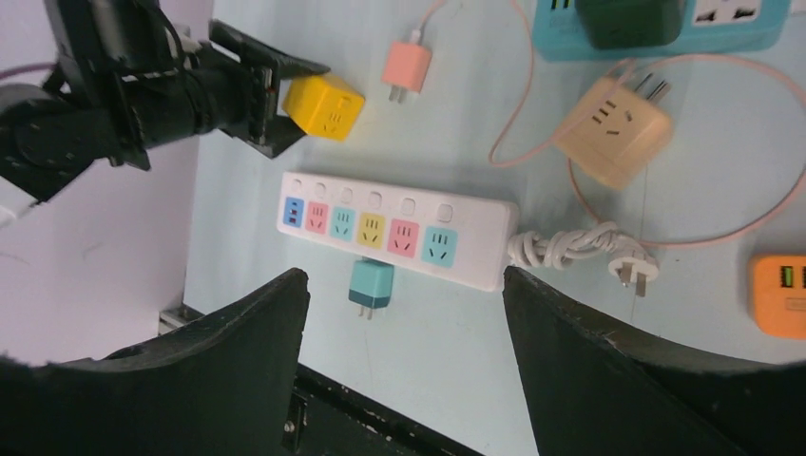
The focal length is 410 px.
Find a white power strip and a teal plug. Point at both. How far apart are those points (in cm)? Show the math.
White power strip: pixel (437, 233), depth ≈ 37.9 cm
Teal plug: pixel (374, 273), depth ≈ 42.8 cm
Gap in the image plane ≈ 7.5 cm
Depth gap = 42.8 - 37.9 = 4.9 cm
Distance = √(gap in the image plane² + depth gap²) = √(7.5² + 4.9²) = 9.0 cm
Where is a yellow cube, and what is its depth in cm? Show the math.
Pixel: (323, 104)
Opposite edges: (290, 88), (354, 120)
Apparent size = √((354 - 290)² + (120 - 88)²) = 72 px
Real size ≈ 7.8 cm
Distance from the camera = focal length · real size / apparent size = 410 · 7.8 / 72 = 44.4 cm
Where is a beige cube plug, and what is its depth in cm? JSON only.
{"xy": [620, 138], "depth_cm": 26.7}
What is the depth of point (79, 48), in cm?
28.5
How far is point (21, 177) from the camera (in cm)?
27.5
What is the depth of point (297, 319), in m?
0.134
